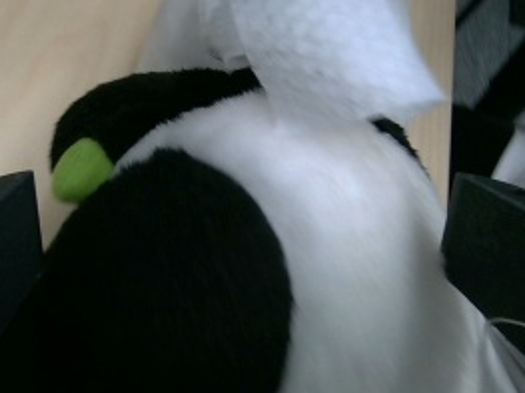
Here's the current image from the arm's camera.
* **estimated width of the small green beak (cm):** 1.8
